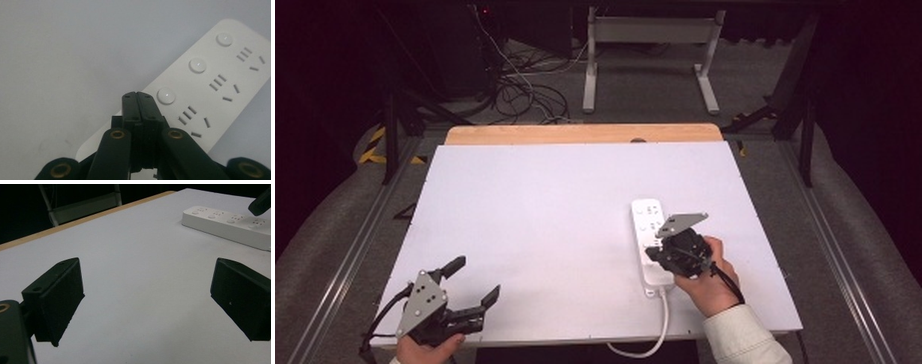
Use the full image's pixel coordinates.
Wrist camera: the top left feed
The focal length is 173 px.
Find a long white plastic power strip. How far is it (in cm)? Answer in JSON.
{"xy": [203, 91], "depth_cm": 14.0}
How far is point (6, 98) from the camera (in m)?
0.17
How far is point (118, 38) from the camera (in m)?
0.20
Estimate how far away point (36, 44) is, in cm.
19.2
